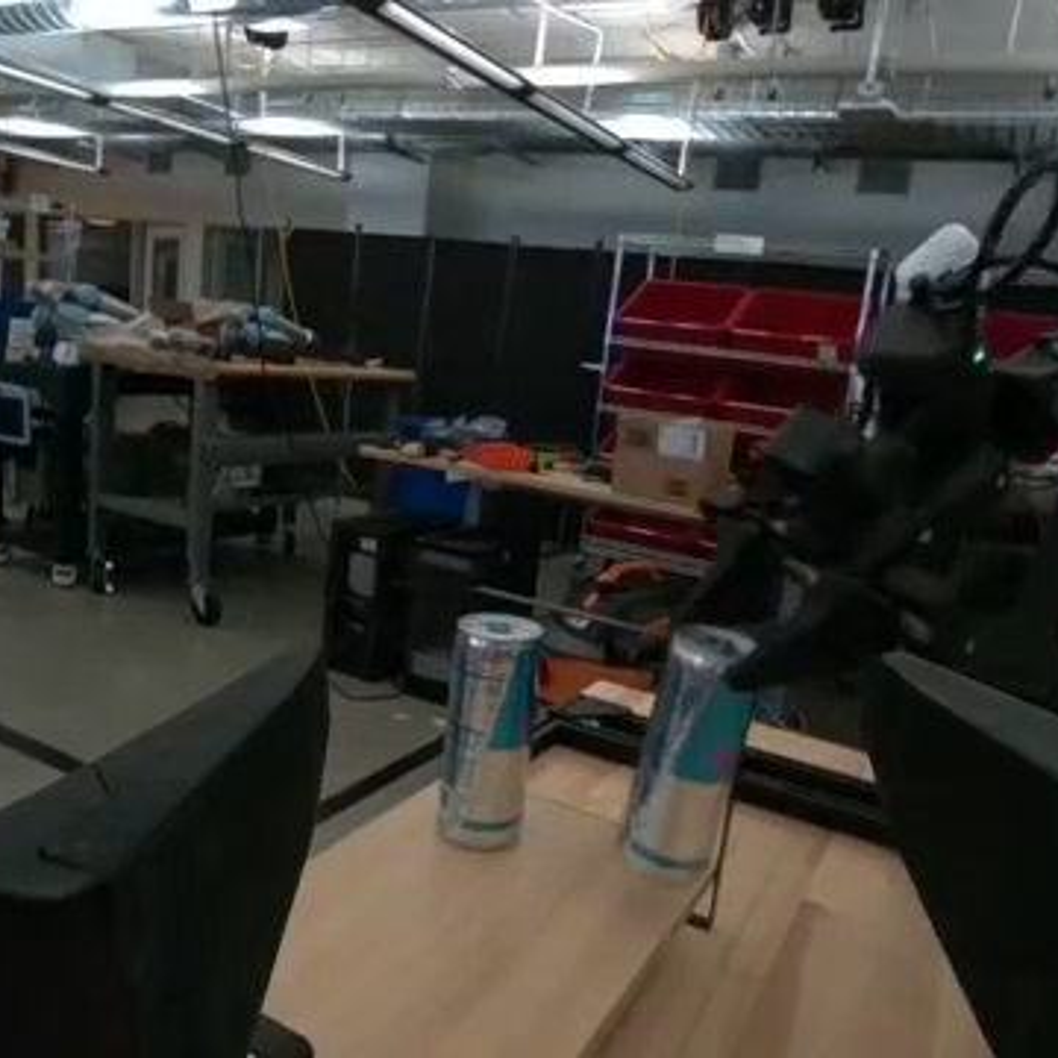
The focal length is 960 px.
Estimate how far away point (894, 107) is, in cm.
455.1
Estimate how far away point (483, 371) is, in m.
4.619
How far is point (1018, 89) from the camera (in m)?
4.422
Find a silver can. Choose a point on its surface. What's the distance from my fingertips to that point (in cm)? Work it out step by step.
Where the fingertips would meet: pixel (623, 704), depth ≈ 11.0 cm
Silver can: pixel (686, 747), depth ≈ 51.7 cm
Ahead = object depth − fingertip depth = 51.7 − 11.0 = 40.7 cm
Right of the fingertips ≈ 7.2 cm
Down from the fingertips ≈ 9.5 cm
Total distance = √(ahead² + right² + down²) = √(40.7² + 7.2² + 9.5²) = 42.4 cm
